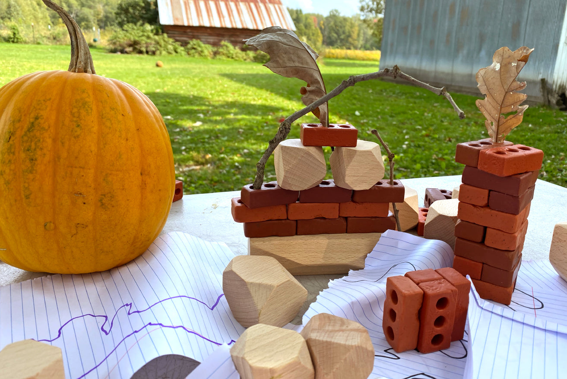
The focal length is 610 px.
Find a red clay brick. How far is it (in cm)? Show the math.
Location: (401, 313)
Endpoints: (400, 352), (402, 276)
Apparent size = sqrt((402 - 400)^2 + (352 - 276)^2) = 76 px
Actual size: about 6.2 cm
Depth = focal length * actual size / apparent size = 610 * 6.2 / 76 = 49.8 cm
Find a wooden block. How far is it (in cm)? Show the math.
Location: (317, 251)
Endpoints: (248, 252), (373, 248)
Apparent size = sqrt((373 - 248)^2 + (252 - 248)^2) = 125 px
Actual size: about 13.1 cm
Depth = focal length * actual size / apparent size = 610 * 13.1 / 125 = 63.9 cm
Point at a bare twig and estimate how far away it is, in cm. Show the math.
Location: (331, 95)
Endpoints: (256, 163), (443, 87)
Apparent size = sqrt((443 - 256)^2 + (163 - 87)^2) = 202 px
Actual size: about 20.0 cm
Depth = focal length * actual size / apparent size = 610 * 20.0 / 202 = 60.4 cm
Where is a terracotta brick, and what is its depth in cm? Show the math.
Location: (499, 181)
Endpoints: (461, 177), (534, 183)
Apparent size = sqrt((534 - 461)^2 + (183 - 177)^2) = 73 px
Actual size: about 6.7 cm
Depth = focal length * actual size / apparent size = 610 * 6.7 / 73 = 56.0 cm
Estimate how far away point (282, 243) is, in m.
0.63
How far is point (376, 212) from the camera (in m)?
0.64
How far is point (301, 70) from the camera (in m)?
0.64
